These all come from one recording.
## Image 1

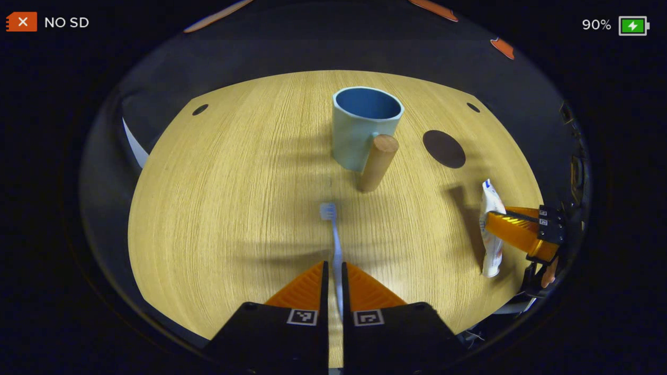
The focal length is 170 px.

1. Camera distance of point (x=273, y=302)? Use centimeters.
roughly 6.9 centimetres
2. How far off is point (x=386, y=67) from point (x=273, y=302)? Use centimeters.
roughly 59.3 centimetres
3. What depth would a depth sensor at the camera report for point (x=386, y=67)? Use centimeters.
roughly 36.5 centimetres
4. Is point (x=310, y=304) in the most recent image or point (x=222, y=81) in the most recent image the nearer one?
point (x=310, y=304) in the most recent image
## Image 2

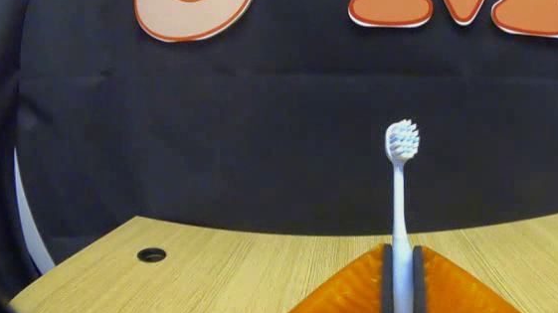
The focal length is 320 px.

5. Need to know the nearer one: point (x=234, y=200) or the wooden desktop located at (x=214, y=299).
the wooden desktop located at (x=214, y=299)
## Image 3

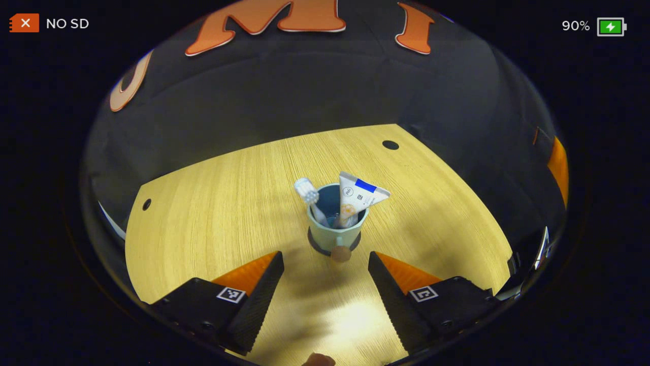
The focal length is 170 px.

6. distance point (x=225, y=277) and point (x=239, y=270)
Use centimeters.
roughly 1.7 centimetres
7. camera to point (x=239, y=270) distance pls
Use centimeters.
roughly 10.4 centimetres
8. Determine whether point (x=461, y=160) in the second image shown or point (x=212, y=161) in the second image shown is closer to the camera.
point (x=461, y=160) in the second image shown
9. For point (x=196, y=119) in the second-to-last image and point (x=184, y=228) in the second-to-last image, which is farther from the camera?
point (x=184, y=228) in the second-to-last image
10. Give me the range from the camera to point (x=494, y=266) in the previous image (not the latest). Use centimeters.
roughly 37.8 centimetres
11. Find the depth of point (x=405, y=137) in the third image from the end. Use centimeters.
roughly 24.9 centimetres
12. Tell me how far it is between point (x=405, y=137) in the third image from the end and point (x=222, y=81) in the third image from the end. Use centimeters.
roughly 55.3 centimetres
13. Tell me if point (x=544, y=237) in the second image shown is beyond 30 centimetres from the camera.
yep
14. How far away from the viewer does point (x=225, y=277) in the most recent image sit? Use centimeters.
roughly 8.8 centimetres
